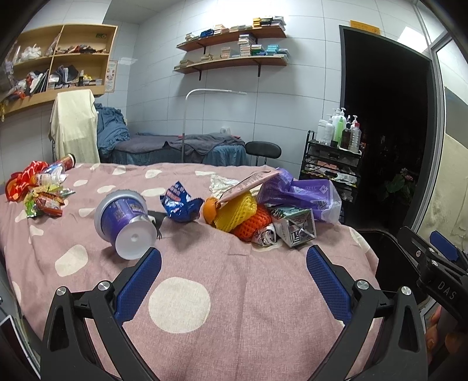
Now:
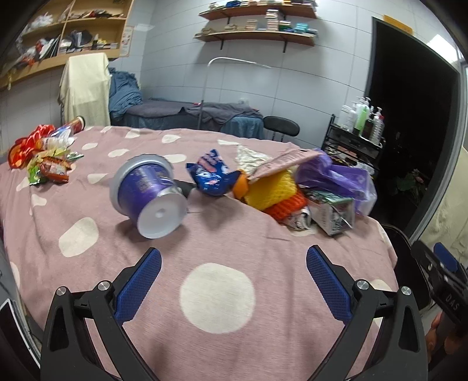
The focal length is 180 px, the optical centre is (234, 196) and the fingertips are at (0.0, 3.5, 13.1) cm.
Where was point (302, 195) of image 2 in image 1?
[266, 213]
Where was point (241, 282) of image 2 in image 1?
[199, 292]
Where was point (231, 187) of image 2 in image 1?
[197, 213]
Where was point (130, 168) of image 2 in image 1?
[109, 201]
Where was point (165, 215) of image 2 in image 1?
[138, 240]
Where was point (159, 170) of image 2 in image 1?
[132, 202]
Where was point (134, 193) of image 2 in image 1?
[112, 222]
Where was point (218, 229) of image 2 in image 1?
[185, 250]
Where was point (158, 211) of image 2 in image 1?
[132, 236]
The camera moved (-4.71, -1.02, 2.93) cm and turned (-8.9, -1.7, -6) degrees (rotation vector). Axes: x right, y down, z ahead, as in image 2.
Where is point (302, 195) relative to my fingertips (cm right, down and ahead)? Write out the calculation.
Same point in image 1: (266, 213)
Lens distortion: too large to triangulate
Depth by eye ≈ 28.0 cm
Right of the camera ≈ 11.1 cm
Down from the camera ≈ -0.3 cm
Offset = (right, down, depth) − fingertips = (11.1, -0.3, 28.0) − (0.0, 3.5, 13.1) = (11.1, -3.8, 14.9) cm
Is that point where the fingertips would close? no
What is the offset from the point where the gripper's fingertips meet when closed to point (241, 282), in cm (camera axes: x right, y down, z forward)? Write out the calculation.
Same point in image 1: (199, 292)
Lens distortion: too large to triangulate
Depth by eye ≈ 15.4 cm
Right of the camera ≈ 0.6 cm
Down from the camera ≈ 7.9 cm
Offset = (right, down, depth) − fingertips = (0.6, 7.9, 15.4) − (0.0, 3.5, 13.1) = (0.6, 4.4, 2.3) cm
Is that point where the fingertips would close? no
